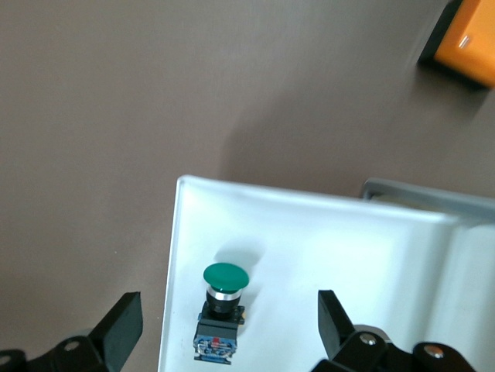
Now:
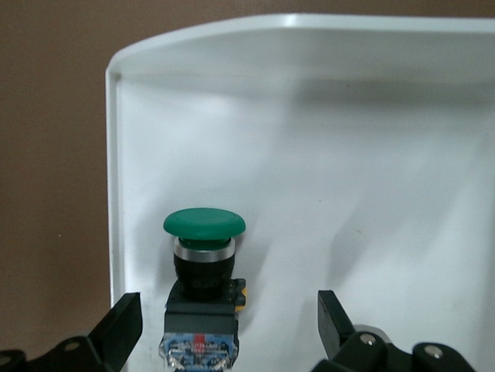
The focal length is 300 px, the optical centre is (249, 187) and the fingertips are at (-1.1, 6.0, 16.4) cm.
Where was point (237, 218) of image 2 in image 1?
[245, 277]
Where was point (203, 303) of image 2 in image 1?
[220, 321]
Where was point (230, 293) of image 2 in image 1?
[235, 315]
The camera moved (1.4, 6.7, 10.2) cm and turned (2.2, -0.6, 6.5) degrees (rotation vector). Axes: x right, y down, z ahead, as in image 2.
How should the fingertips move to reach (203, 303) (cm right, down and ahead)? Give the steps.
Match in image 1: (220, 321)
Lens distortion: small
Without the rotation = (220, 321) rotated by (-2.2, 0.6, -6.5) degrees = (239, 337)
Disparity in x = 239 - 203 = 36 px
Pixels from centre = 239 - 249 = -10 px
Depth = (focal length × move right - pixels from centre × move ahead) / disparity = (300 × 1.4 - (-10) × 10.2) / 36 = (420 - (-102)) / 36 = 522 / 36 = 14.5 cm
Right of the camera = (x - centre x) × depth / focal length = (203 - 249) × 14.5 / 300 = -2.2 cm
Down from the camera = (y - centre y) × depth / focal length = (303 - 187) × 14.5 / 300 = 5.6 cm
Offset = (right, down, depth) - fingertips = (-2.2, 5.6, 14.5) - (-1.1, 6.0, 16.4) = (-1.1, -0.4, -1.9) cm
Would the fingertips close on that exact spot? yes
